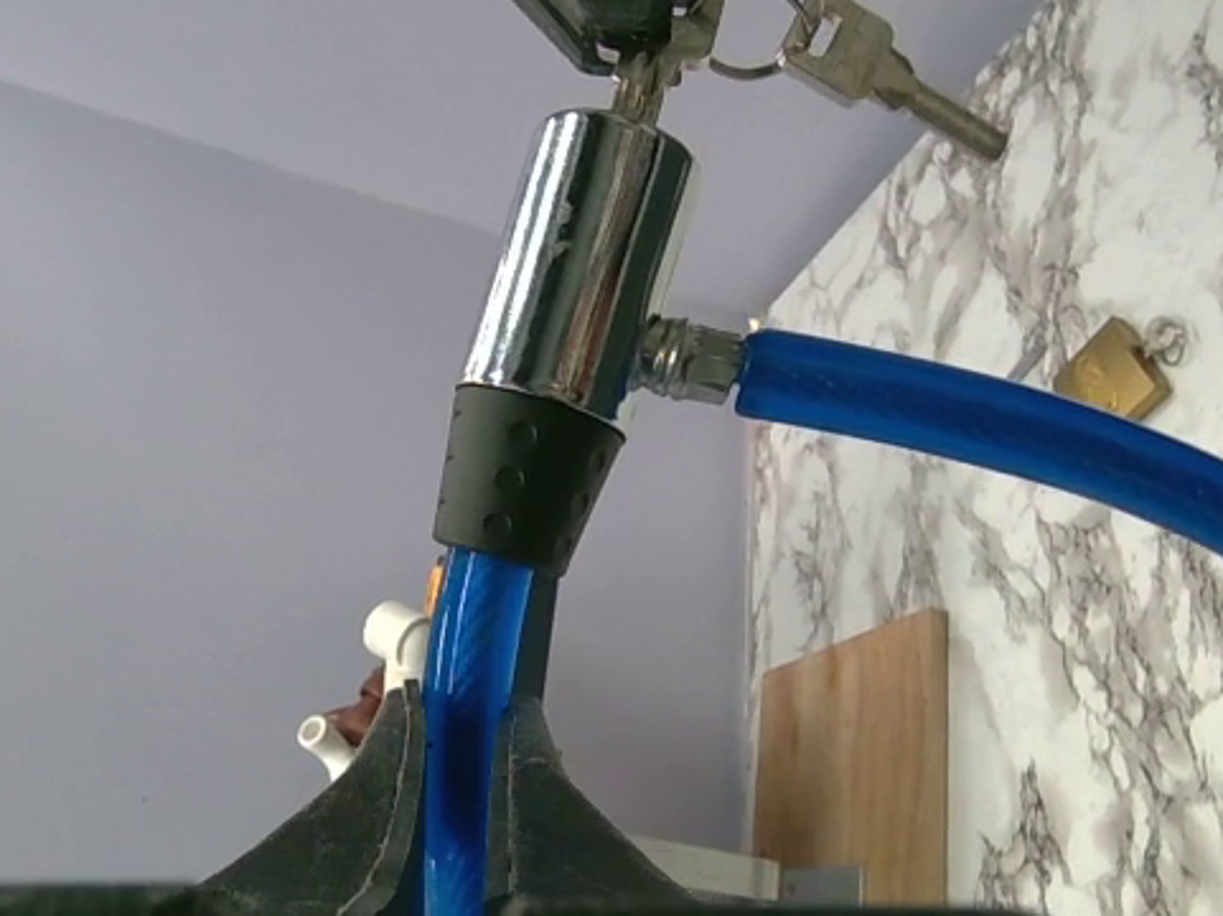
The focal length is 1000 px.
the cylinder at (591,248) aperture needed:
0.022 m.
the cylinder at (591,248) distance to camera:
0.128 m.
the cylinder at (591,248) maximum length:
0.037 m.
